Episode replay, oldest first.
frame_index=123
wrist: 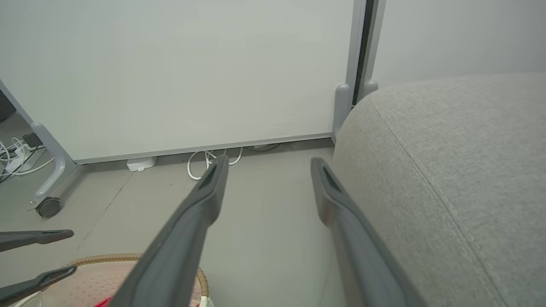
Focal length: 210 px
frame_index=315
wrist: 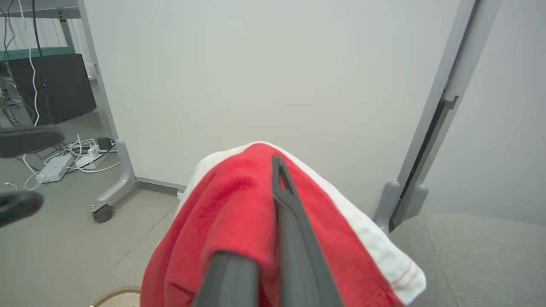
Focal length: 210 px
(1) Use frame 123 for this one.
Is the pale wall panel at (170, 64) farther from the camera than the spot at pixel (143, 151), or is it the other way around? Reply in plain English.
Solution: Of the two, the pale wall panel at (170, 64) and the spot at pixel (143, 151), the farther is the spot at pixel (143, 151).
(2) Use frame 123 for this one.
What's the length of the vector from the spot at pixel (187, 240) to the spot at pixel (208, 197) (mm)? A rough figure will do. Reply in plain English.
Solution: distance from the spot at pixel (187, 240) to the spot at pixel (208, 197) is roughly 18 mm
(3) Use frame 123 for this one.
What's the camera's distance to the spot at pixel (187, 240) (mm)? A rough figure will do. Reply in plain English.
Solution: The spot at pixel (187, 240) sits 66 mm from the camera.
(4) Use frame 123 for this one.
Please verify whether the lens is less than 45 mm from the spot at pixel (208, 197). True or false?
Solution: False
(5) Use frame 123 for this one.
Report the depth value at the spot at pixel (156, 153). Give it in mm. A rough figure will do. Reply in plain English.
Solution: Seen from the camera, the spot at pixel (156, 153) lies at a depth of 719 mm.
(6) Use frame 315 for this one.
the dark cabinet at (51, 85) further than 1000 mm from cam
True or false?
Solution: True
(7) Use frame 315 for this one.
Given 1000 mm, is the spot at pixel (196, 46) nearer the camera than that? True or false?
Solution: True
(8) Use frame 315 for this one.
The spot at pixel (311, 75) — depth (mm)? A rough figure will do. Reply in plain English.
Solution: The z-distance from the camera to the spot at pixel (311, 75) is 534 mm.
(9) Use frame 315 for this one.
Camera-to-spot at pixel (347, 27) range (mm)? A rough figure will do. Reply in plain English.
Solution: The spot at pixel (347, 27) sits 470 mm from the camera.
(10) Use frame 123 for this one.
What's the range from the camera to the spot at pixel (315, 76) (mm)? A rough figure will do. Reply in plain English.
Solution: The range from the camera to the spot at pixel (315, 76) is 573 mm.
